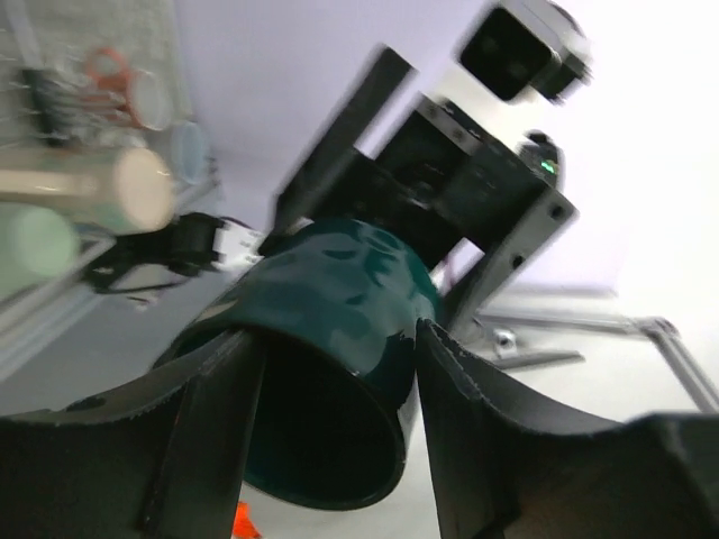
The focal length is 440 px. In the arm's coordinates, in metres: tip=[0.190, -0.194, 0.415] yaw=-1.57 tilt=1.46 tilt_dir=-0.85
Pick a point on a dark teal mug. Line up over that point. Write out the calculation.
Dark teal mug: pixel (335, 302)
Where the gripper would land: (340, 324)
Gap right in the picture ≈ -0.008 m
Gap up in the picture ≈ 0.010 m
Picture right, in the arm's axes = (cos(yaw), sin(yaw)) = (cos(-1.57), sin(-1.57)) = (0.001, -1.000)
Picture up, in the arm's axes = (-sin(yaw), cos(yaw)) = (1.000, 0.001)
Move = gap right × picture right + gap up × picture up = -0.008 × (0.001, -1.000) + 0.010 × (1.000, 0.001) = (0.010, 0.008) m
Target = tip + move = (0.190, -0.194) + (0.010, 0.008) = (0.200, -0.186) m
Distance to move = √(0.010² + 0.008²) = 0.013 m
Lined up before moving (within 0.02 m)? 0.013 < 0.02, so yes
